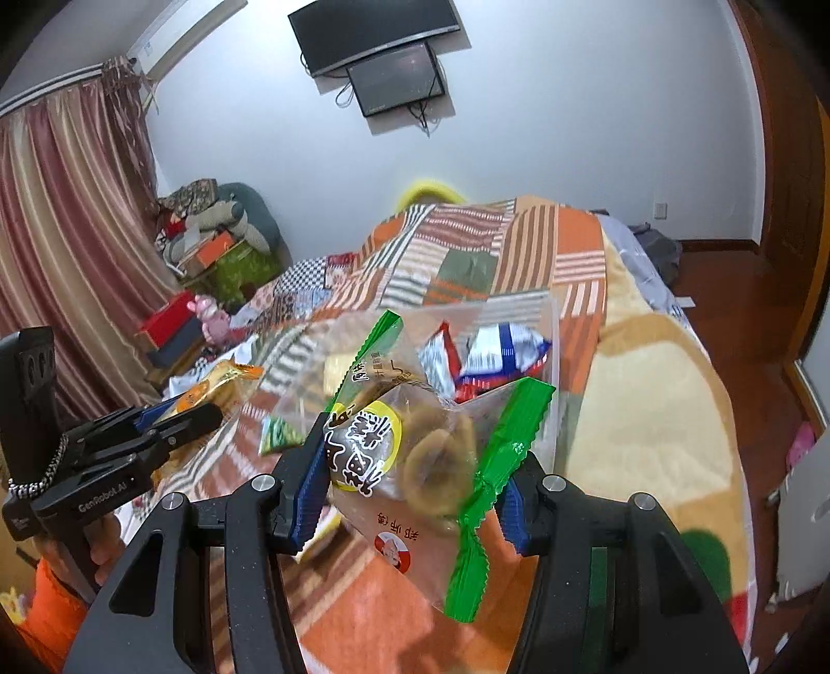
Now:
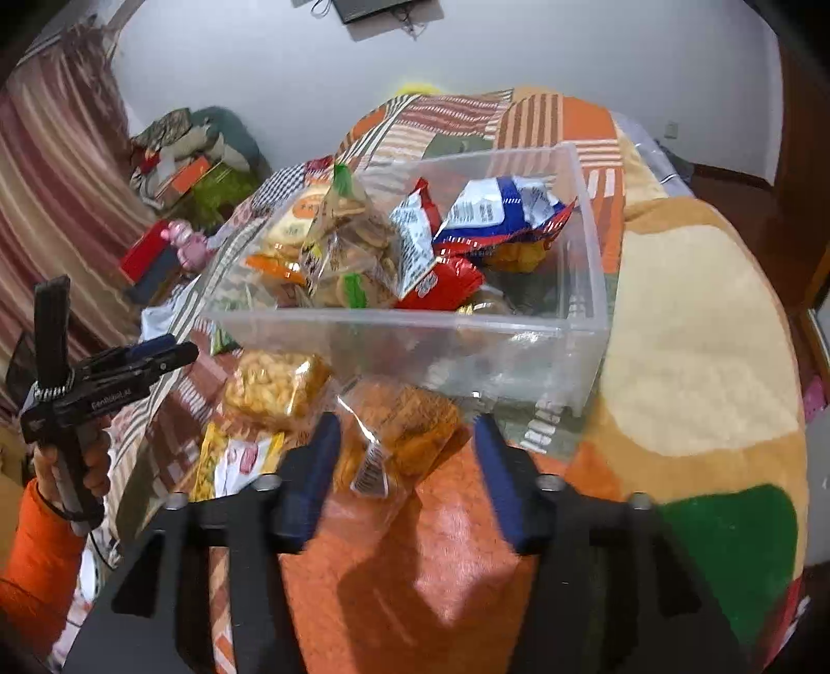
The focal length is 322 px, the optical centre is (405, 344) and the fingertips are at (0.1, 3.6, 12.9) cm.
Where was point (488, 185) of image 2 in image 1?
[493, 335]
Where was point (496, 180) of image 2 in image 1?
[498, 328]
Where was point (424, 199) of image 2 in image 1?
[446, 341]
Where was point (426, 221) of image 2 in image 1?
[448, 361]
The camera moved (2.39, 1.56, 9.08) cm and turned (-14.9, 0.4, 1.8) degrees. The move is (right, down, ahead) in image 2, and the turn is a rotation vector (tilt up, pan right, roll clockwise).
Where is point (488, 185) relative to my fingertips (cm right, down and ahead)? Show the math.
Same point in image 1: (493, 335)
Lens distortion: too large to triangulate
Estimated depth ≈ 16.7 cm
Right of the camera ≈ 4.8 cm
Down from the camera ≈ -9.3 cm
Offset = (right, down, depth) - fingertips = (4.8, -9.3, 16.7) - (0.1, 3.6, 12.9) = (4.7, -12.9, 3.8) cm
Between the fingers? no
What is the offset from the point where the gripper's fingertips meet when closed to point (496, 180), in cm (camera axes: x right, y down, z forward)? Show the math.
Same point in image 1: (498, 328)
Lens distortion: too large to triangulate
Estimated depth ≈ 17.4 cm
Right of the camera ≈ 5.6 cm
Down from the camera ≈ -10.2 cm
Offset = (right, down, depth) - fingertips = (5.6, -10.2, 17.4) - (0.1, 3.6, 12.9) = (5.5, -13.8, 4.5) cm
Between the fingers? no
